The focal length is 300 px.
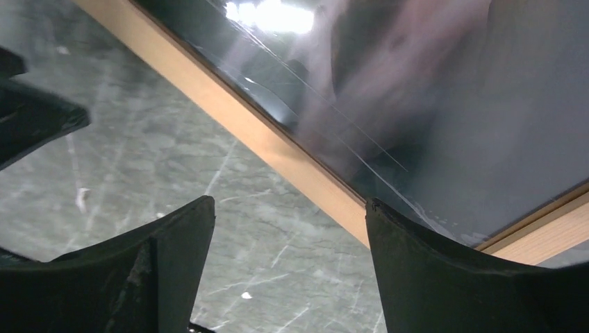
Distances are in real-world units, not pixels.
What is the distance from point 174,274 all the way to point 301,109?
11.6 centimetres

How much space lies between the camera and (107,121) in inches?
9.10

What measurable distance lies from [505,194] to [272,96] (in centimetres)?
15.1

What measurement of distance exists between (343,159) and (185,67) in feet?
0.357

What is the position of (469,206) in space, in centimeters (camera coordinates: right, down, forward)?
(10.4, 2.5, 18.4)

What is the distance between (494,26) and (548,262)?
0.149 meters

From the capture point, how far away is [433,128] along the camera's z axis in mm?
169

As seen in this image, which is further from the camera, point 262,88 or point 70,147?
point 70,147

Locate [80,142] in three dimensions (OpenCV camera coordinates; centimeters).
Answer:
(-18.2, -1.9, 24.7)

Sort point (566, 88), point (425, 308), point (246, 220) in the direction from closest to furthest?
point (425, 308) → point (566, 88) → point (246, 220)

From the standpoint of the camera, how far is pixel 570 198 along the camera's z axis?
162 mm

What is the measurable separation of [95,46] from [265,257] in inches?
7.87

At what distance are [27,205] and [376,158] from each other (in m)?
0.349

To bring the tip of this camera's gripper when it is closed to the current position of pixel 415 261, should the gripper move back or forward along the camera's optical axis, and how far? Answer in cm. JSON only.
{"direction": "back", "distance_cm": 6.5}

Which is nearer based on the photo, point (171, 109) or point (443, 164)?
point (443, 164)

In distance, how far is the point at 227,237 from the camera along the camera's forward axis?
25.2cm

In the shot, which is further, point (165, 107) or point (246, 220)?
point (246, 220)

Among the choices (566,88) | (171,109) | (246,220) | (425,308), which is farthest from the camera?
(246,220)

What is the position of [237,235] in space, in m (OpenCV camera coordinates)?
(-0.052, 0.058, 0.249)

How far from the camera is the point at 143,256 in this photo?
8.3 cm

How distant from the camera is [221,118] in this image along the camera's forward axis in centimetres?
18.2

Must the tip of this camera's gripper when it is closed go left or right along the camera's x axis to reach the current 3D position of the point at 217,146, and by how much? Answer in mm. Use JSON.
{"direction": "left", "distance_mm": 54}

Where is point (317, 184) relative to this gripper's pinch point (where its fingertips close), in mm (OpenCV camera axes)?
(17, -6, 38)

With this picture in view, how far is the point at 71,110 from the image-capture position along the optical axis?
0.581ft

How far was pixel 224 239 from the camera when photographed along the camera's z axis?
0.254 metres

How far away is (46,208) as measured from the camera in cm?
29.8

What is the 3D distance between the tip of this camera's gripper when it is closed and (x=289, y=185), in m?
0.066
